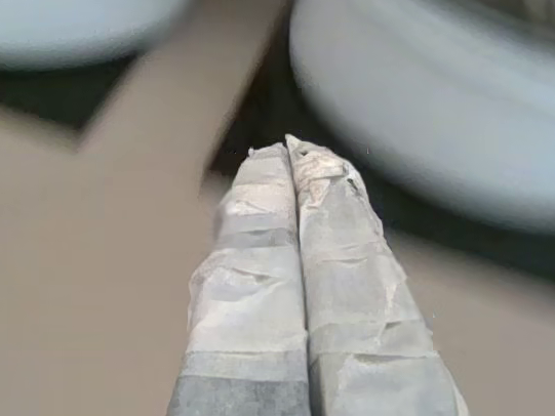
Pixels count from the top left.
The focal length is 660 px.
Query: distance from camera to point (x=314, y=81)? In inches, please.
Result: 18.8 inches or so.
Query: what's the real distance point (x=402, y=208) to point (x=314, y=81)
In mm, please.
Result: Looks like 115 millimeters.
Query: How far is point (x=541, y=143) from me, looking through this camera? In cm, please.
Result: It's roughly 40.6 centimeters from the lens.
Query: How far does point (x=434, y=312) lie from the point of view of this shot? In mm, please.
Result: Around 383 millimeters.
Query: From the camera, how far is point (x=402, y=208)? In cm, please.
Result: I'd say 43.5 centimeters.
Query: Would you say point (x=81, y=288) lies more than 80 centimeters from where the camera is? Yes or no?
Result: No
